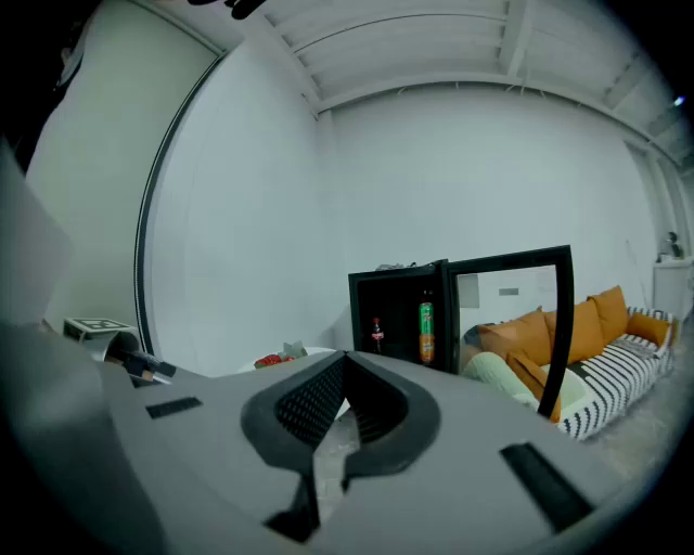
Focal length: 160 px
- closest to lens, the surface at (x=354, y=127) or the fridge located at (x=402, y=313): fridge located at (x=402, y=313)
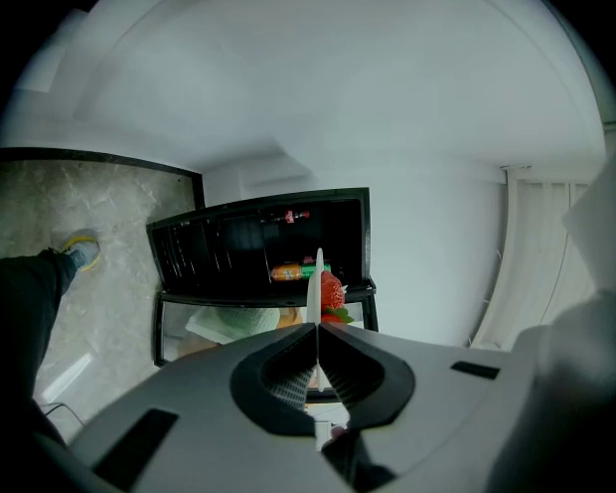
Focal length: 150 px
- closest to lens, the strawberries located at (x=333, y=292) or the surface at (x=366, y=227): strawberries located at (x=333, y=292)
